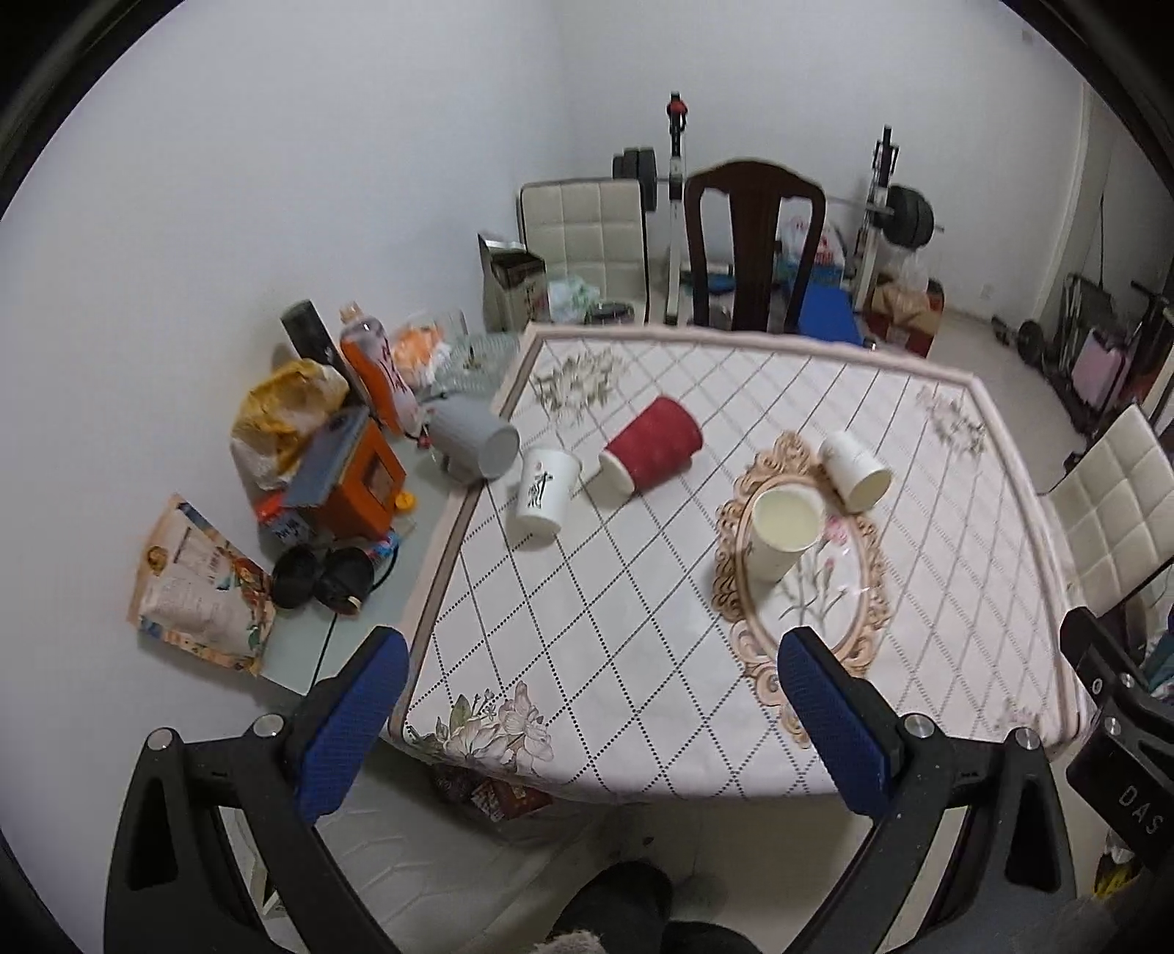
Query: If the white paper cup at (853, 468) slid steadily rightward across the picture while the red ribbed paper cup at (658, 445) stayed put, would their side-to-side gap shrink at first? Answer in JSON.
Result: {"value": "no"}
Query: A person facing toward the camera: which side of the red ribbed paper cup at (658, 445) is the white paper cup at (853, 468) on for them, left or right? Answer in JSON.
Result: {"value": "left"}
